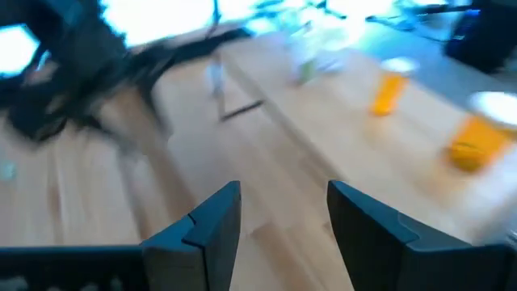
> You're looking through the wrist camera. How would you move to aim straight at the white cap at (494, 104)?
Depth aside, aligning with the white cap at (494, 104) needs a move of 18.4 centimeters right and 1.2 centimeters up.
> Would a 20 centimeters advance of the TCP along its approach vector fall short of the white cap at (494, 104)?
no
